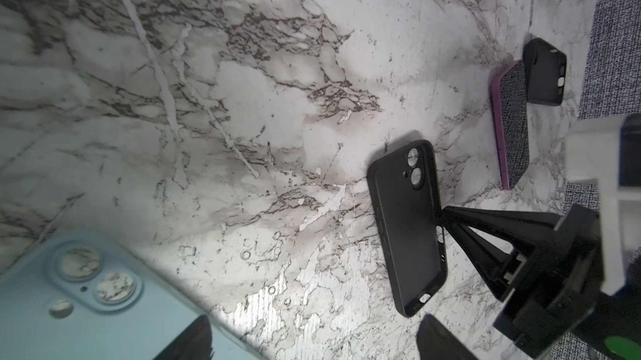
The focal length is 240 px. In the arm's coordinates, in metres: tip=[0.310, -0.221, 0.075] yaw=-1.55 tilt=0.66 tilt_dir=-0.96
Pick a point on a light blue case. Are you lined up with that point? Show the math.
Light blue case: pixel (52, 326)
Spot straight below the gripper: (250, 267)
Error right in the image ≈ -0.089 m
Error up in the image ≈ -0.005 m
Image right, in the arm's axes = (cos(yaw), sin(yaw)) = (cos(-1.55), sin(-1.55)) = (0.021, -1.000)
Image up, in the arm's axes = (-sin(yaw), cos(yaw)) = (1.000, 0.021)
Move = error right × image right + error up × image up = -0.089 × (0.021, -1.000) + (-0.005) × (1.000, 0.021) = (-0.007, 0.089) m
Goal = tip + move = (0.310, -0.221) + (-0.007, 0.089) = (0.303, -0.132) m
Length of the move = √((-0.007)² + 0.089²) = 0.089 m
Lined up (within 0.02 m)? 0.089 ≥ 0.02, so no
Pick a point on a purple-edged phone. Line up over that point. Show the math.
Purple-edged phone: pixel (511, 127)
Spot straight below the gripper: (250, 267)
Error right in the image ≈ 0.333 m
Error up in the image ≈ 0.099 m
Image right, in the arm's axes = (cos(yaw), sin(yaw)) = (cos(-1.55), sin(-1.55)) = (0.021, -1.000)
Image up, in the arm's axes = (-sin(yaw), cos(yaw)) = (1.000, 0.021)
Move = error right × image right + error up × image up = 0.333 × (0.021, -1.000) + 0.099 × (1.000, 0.021) = (0.106, -0.331) m
Goal = tip + move = (0.310, -0.221) + (0.106, -0.331) = (0.416, -0.552) m
Length of the move = √(0.106² + (-0.331)²) = 0.348 m
Lined up already (within 0.02 m)? 0.348 ≥ 0.02, so no
